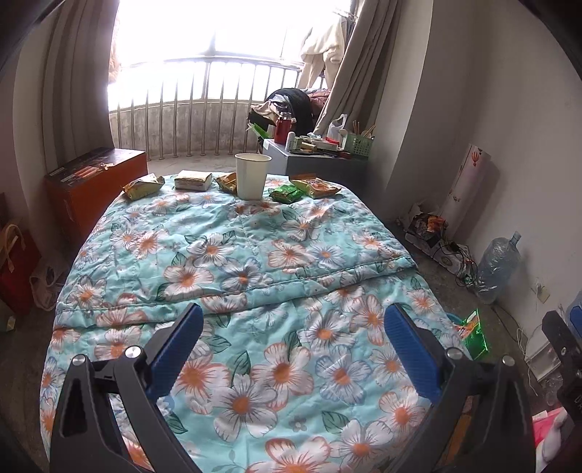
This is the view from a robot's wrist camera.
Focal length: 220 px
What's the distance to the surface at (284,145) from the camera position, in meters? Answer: Approximately 1.182 meters.
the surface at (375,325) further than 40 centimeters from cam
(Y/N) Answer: N.
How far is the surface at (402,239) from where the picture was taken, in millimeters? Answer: Approximately 1381 millimeters.
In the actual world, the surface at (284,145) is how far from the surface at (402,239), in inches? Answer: Approximately 38.1 inches.
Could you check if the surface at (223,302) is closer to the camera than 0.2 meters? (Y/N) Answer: N.
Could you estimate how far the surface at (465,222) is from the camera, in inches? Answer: Approximately 51.1 inches.
